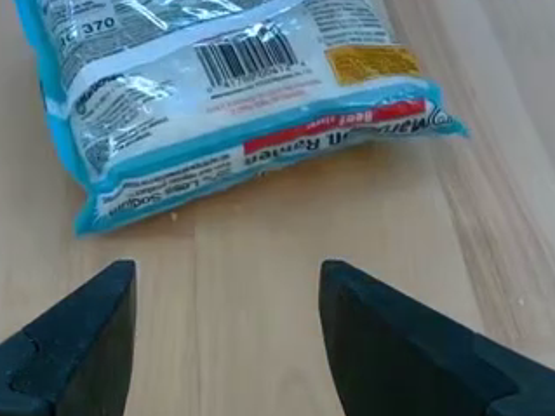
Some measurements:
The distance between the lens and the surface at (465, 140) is 24.0 centimeters.
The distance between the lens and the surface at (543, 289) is 21.2 centimeters.
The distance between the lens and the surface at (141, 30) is 19.9 centimeters.
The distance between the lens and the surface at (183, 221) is 19.9 centimeters.
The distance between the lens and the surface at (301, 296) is 19.4 centimeters.
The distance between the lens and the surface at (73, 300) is 8.3 centimeters.
